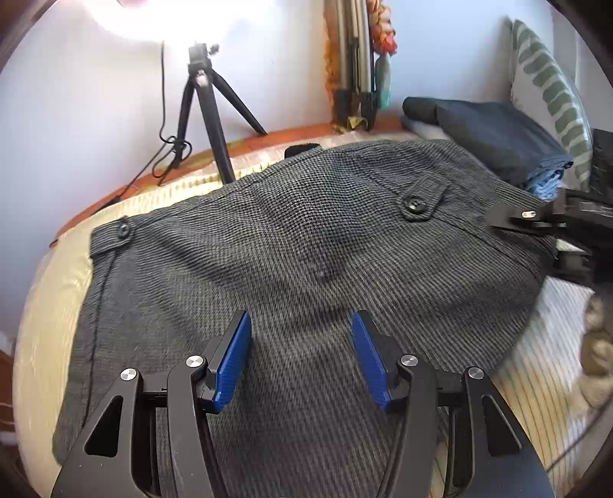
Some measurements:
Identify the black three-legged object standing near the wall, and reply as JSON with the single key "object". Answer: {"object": "tripod"}
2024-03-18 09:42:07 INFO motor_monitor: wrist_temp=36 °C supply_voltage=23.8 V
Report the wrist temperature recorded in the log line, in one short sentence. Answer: The recorded wrist temperature is 36 °C.
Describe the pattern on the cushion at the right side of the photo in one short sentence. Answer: It is pale with rows of short green stripes.
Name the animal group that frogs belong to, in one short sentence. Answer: Frogs are amphibians.
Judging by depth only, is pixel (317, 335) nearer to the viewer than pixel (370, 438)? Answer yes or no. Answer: No.
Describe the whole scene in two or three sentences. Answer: A dark grey garment with buttoned tabs is spread out on a pale yellow surface, with black gripper jaws with blue tips in front of it. Behind it are a small black stand with a cable, some folded dark fabric and a cushion against a white wall. Part of another black mechanism reaches in from the right.
